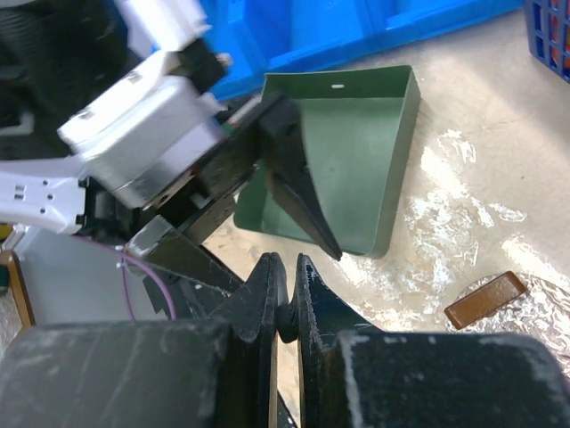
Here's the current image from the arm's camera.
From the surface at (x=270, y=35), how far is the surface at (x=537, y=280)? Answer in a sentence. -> My estimate is 16.5 inches.
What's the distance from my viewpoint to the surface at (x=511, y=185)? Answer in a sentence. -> That's 13.4 inches.
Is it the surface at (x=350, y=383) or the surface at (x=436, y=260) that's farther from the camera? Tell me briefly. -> The surface at (x=436, y=260).
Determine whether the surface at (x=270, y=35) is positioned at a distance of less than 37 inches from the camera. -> Yep.
